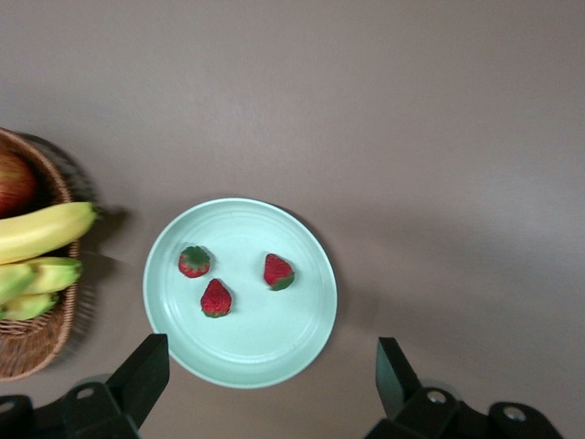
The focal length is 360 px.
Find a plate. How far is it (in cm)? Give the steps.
Position in the image: (274, 364)
Edges: (184, 211), (297, 373)
Span in pixels = √((297 - 184)² + (373 - 211)²) = 198 px
Actual span ≈ 19.8 cm
Distance = focal length · actual span / span in pixels = 360 · 19.8 / 198 = 36.0 cm
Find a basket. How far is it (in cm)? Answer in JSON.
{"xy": [37, 358], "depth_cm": 38.9}
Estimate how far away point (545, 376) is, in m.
0.358
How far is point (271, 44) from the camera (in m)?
0.340
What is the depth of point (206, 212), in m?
0.356
